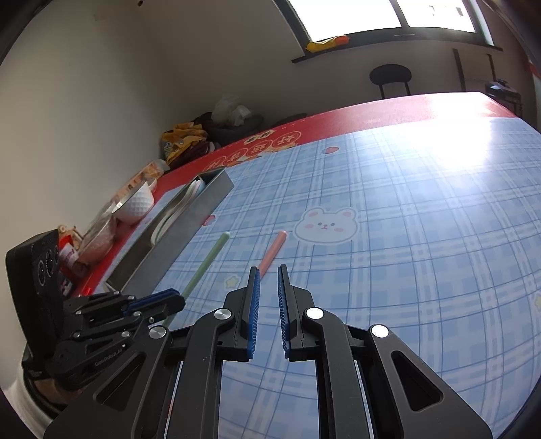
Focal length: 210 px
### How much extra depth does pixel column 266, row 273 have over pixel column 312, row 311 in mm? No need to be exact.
112 mm.

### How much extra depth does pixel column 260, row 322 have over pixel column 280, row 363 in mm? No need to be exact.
33 mm.

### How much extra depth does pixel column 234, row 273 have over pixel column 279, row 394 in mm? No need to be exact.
105 mm.

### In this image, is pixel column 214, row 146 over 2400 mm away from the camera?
No.

